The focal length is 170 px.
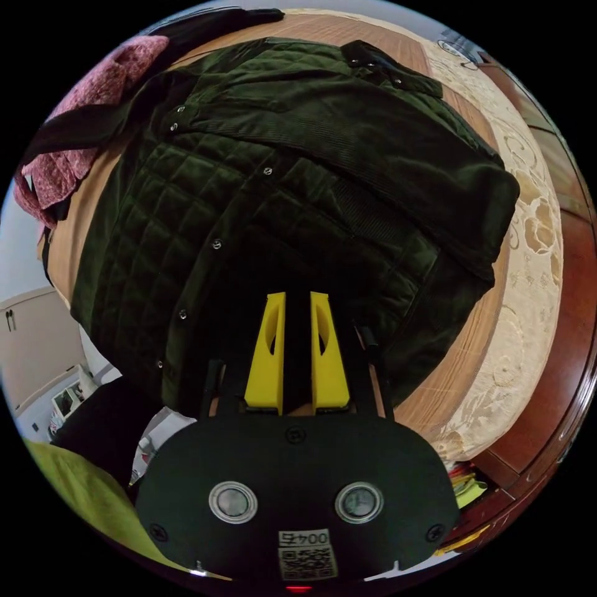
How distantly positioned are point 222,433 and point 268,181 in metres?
0.185

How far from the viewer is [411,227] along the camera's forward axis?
14.2cm

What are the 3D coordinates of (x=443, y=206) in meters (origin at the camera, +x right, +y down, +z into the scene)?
(0.151, -0.101, 0.127)

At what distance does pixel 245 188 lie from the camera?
5.58 inches

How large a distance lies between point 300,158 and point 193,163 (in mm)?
124

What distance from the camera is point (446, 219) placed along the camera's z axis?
0.130 metres

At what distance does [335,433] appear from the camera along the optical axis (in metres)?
0.044

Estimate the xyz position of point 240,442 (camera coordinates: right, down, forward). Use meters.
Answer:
(-0.018, 0.043, 0.041)

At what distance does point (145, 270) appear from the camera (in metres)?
0.160

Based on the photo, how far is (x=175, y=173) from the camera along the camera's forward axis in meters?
0.138

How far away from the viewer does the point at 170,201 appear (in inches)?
5.70

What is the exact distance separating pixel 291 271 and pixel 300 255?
16 mm

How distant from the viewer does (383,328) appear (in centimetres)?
16.0

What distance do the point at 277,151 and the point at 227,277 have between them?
0.138m

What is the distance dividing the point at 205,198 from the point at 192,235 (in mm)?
41

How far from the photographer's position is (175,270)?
15.8cm

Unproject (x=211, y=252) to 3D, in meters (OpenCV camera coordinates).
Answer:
(-0.087, -0.049, 0.153)

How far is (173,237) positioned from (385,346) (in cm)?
25.6
